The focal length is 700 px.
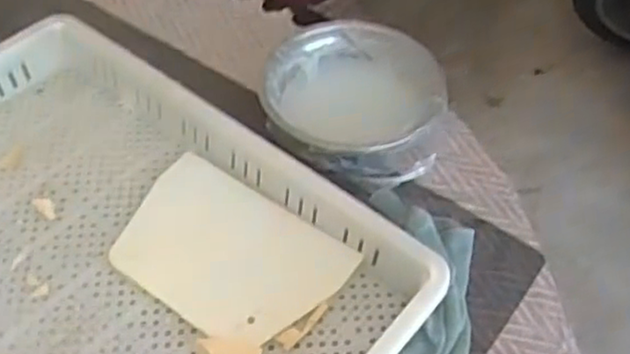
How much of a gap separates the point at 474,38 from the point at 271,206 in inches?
59.82

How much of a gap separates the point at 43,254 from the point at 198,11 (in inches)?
13.20

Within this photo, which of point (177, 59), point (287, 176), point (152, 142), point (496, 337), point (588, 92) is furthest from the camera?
point (588, 92)

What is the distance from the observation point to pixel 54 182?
0.61 meters

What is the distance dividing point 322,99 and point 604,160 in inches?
44.38

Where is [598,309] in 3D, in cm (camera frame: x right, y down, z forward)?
(65.4, 30.5, 160.0)

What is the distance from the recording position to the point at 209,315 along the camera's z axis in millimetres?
529

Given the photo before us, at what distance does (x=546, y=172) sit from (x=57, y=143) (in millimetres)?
1296

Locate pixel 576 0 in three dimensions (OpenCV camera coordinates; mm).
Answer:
(632, -426, 1682)

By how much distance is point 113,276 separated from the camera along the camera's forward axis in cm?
55.4

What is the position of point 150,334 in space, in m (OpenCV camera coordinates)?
(-0.122, 0.117, 0.522)

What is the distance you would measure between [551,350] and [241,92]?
1.229 ft

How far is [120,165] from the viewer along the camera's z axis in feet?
2.05

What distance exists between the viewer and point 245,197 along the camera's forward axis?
591 millimetres

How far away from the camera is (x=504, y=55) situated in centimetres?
193.0

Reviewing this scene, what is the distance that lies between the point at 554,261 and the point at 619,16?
1.934 feet

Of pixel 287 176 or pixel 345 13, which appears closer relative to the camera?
pixel 287 176

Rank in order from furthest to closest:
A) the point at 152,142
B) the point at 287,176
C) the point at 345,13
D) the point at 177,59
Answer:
1. the point at 345,13
2. the point at 177,59
3. the point at 152,142
4. the point at 287,176

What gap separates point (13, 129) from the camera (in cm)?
65.6

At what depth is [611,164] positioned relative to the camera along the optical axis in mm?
1584

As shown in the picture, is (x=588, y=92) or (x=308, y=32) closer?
(x=308, y=32)

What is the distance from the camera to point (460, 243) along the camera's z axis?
0.57 meters
